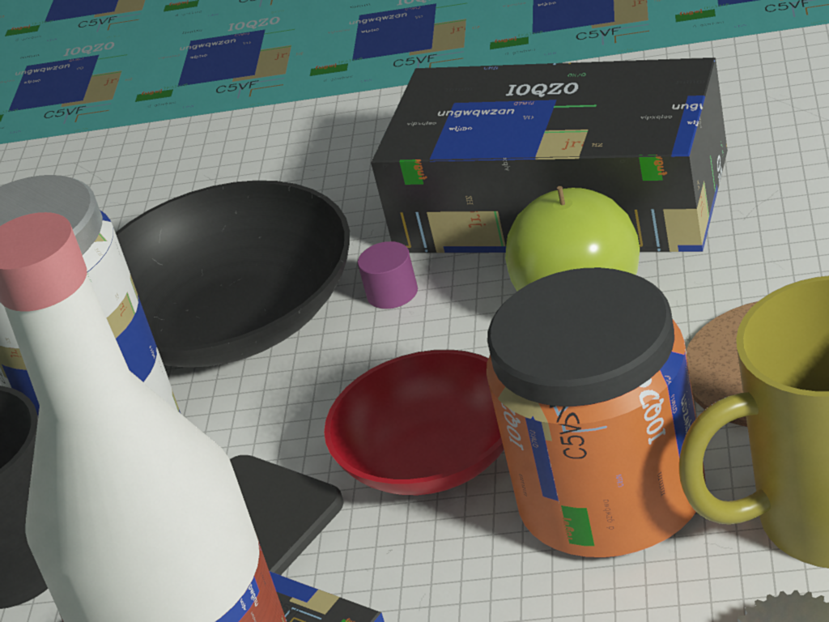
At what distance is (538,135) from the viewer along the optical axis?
1057mm

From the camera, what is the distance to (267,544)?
0.931 meters

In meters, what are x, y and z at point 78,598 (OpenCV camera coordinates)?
(-0.116, 0.099, 0.682)

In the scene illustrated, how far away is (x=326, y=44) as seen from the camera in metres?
2.825

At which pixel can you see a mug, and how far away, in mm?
(776, 423), 820 mm

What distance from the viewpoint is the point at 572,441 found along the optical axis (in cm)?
84.2

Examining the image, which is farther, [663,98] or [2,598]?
[663,98]

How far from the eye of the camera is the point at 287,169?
3.940 ft

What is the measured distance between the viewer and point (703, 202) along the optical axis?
1.051 meters

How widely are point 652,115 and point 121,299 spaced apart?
0.993ft

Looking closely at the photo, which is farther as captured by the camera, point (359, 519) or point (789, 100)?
point (789, 100)

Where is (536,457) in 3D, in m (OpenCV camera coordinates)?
(0.053, 0.064, 0.859)

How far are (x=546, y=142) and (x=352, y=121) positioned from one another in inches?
8.31

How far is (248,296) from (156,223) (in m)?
0.073

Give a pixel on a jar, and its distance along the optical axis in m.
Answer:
[593, 410], 0.835 m

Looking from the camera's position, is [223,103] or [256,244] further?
[223,103]

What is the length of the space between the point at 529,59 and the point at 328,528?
1801 mm

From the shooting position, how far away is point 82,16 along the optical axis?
10.001ft

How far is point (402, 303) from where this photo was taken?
3.506 feet
